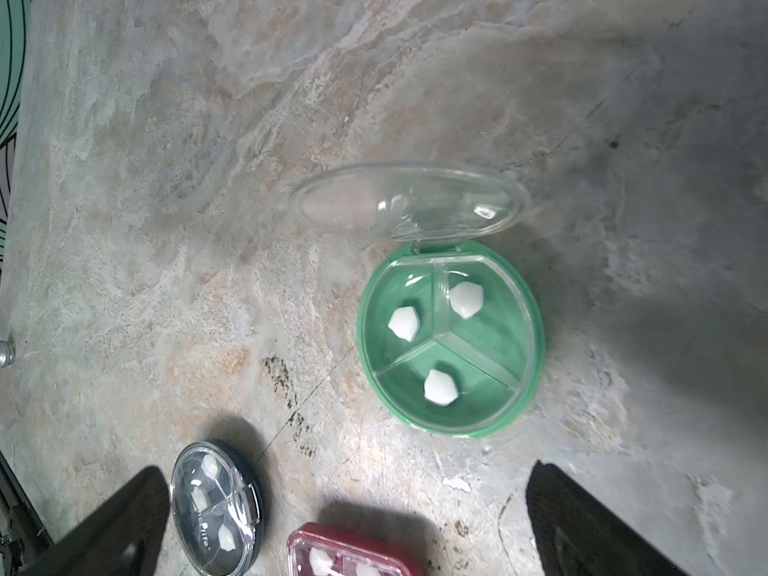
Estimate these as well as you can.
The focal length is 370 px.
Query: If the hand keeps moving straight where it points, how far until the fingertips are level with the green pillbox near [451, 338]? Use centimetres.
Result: 6
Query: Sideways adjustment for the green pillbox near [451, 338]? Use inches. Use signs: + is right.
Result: +2
